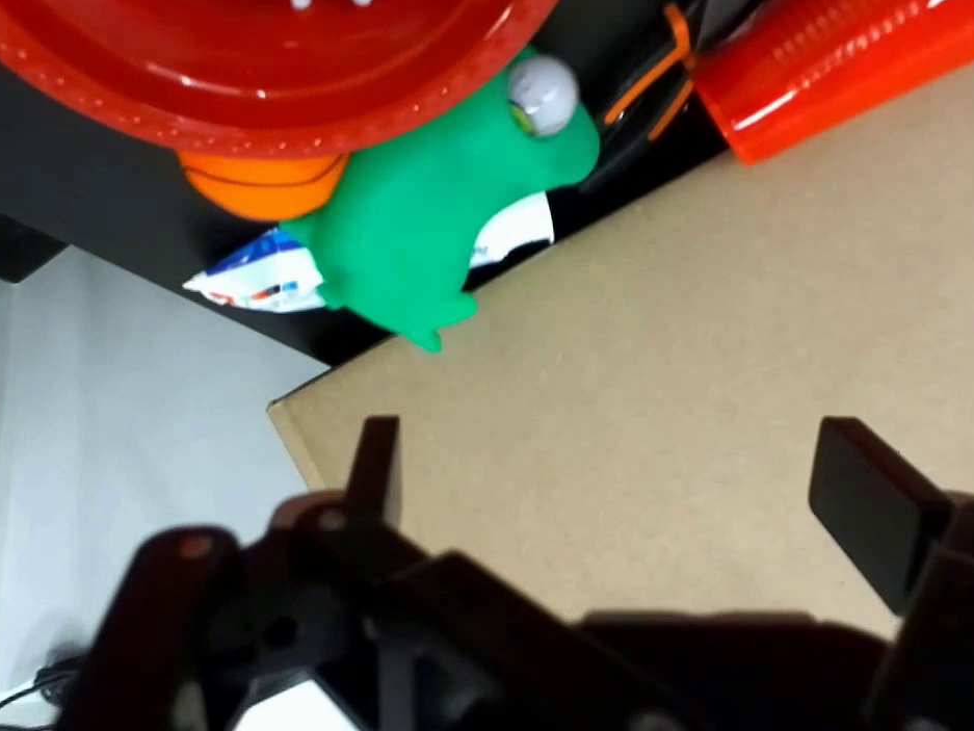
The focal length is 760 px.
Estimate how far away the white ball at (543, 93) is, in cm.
27.5
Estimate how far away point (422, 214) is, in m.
0.297
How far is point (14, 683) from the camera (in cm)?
99.0
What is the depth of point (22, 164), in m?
0.302
